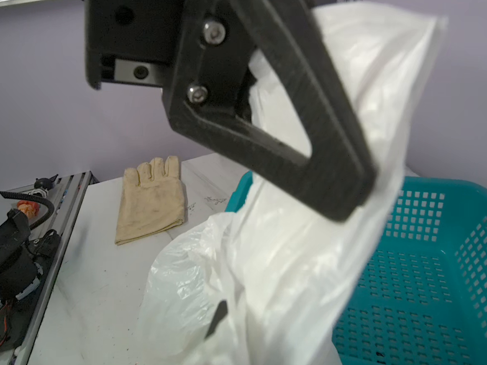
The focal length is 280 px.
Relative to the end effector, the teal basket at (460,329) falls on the right.
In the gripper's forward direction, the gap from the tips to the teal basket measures 0.15 meters.
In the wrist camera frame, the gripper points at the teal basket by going down.
